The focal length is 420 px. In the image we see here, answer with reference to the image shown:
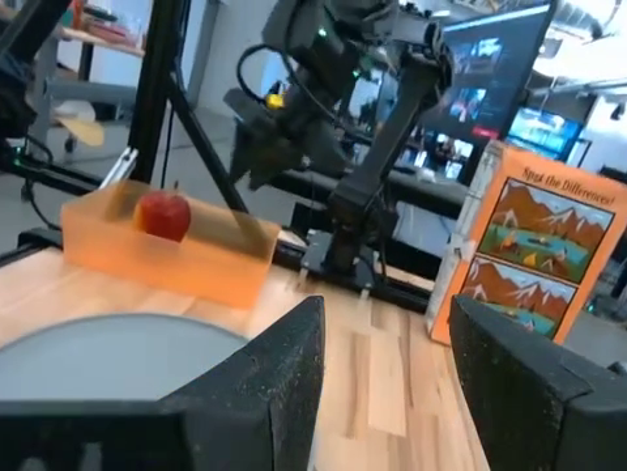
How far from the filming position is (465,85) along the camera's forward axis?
1.228 m

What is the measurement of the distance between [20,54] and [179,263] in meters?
0.459

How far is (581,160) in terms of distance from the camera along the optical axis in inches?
175.91

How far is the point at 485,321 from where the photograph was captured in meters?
0.085

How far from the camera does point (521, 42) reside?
1.000 m

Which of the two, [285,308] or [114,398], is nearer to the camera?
[114,398]

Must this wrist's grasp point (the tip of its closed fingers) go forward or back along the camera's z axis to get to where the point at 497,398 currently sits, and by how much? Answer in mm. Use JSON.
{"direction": "back", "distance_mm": 31}

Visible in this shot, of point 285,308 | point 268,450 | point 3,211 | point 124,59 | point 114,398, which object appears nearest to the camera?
point 268,450

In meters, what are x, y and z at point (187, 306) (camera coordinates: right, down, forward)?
(-0.149, 0.085, 0.524)

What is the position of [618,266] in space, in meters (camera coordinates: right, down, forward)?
(3.034, 0.305, 3.940)

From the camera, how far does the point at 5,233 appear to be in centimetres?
218.7

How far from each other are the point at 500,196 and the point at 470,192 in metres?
0.042

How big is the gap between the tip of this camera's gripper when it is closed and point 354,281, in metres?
0.597

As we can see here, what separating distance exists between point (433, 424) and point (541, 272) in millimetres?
283

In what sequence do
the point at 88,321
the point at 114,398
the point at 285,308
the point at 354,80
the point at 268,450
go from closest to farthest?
1. the point at 268,450
2. the point at 114,398
3. the point at 88,321
4. the point at 354,80
5. the point at 285,308

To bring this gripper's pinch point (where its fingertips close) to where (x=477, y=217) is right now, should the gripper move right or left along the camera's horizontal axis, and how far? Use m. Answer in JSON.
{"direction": "right", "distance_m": 0.206}

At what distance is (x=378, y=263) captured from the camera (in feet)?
2.639

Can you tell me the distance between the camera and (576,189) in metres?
0.544

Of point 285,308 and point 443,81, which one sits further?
point 443,81

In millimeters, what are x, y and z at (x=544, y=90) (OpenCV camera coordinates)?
(2528, -1585, 4438)

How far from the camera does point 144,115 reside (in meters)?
0.679

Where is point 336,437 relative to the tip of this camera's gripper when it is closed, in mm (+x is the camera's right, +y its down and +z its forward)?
(1, 167, 283)

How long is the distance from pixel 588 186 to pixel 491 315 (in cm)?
57.0

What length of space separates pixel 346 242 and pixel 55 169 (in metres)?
0.516

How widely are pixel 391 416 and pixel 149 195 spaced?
424 millimetres

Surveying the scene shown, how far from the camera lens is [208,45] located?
5199mm

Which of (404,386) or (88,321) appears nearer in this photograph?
(88,321)
